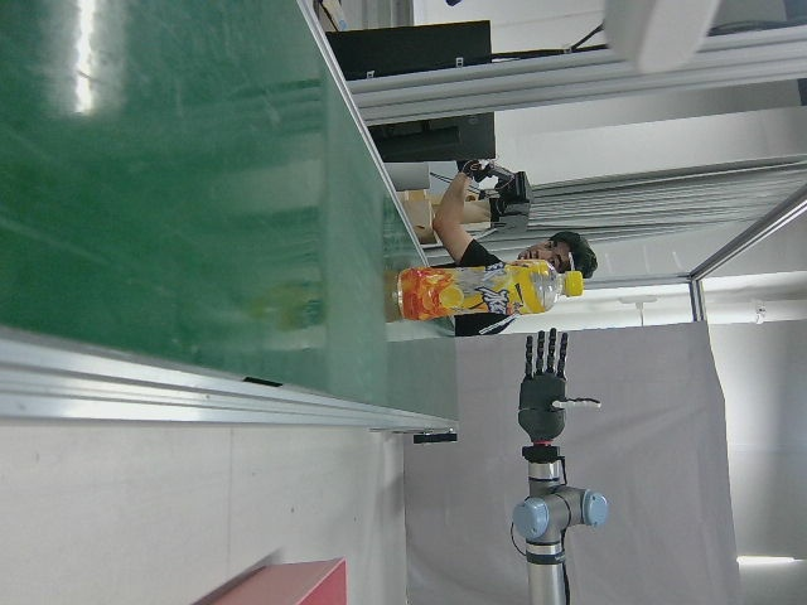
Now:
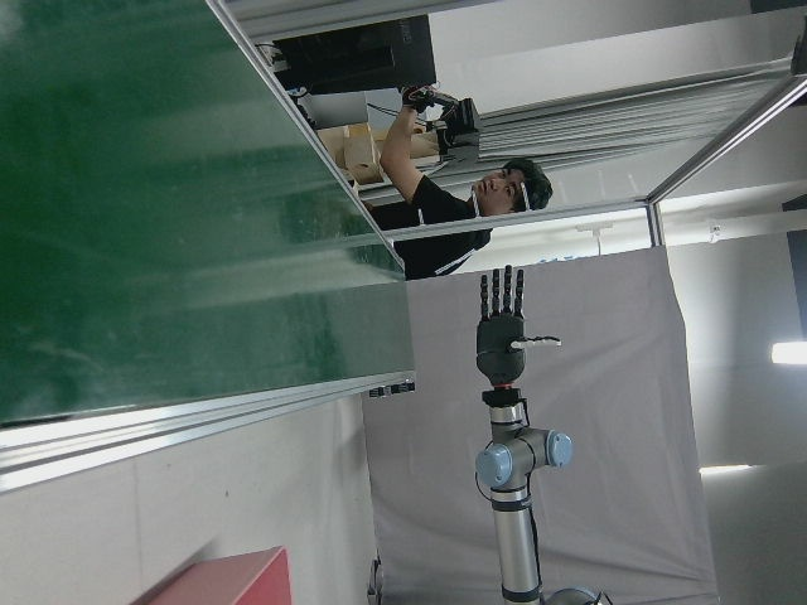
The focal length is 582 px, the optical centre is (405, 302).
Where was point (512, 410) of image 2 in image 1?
[550, 467]
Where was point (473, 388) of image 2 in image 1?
[512, 445]
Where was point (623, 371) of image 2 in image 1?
[661, 440]
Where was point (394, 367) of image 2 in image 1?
[439, 412]
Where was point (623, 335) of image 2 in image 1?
[662, 405]
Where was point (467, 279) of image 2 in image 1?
[512, 339]
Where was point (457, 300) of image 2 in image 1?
[501, 359]
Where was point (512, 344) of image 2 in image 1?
[553, 403]
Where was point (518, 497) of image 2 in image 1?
[553, 551]
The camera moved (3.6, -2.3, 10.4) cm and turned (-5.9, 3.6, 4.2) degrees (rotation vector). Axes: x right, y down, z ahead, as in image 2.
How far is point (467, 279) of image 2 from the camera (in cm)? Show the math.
Same point in image 1: (512, 339)
Lens distortion: small
Without the rotation = (512, 339) rotated by (5.9, -3.6, -4.2) degrees = (475, 272)
Disparity in x = 475 - 467 = 8 px, too small to triangulate
Depth by eye: about 172.8 cm
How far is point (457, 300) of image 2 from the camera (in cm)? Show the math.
Same point in image 1: (501, 359)
Lens distortion: small
Without the rotation = (501, 359) rotated by (5.9, -3.6, -4.2) degrees = (465, 293)
Disparity in x = 465 - 457 = 8 px, too small to triangulate
Depth by eye: about 172.3 cm
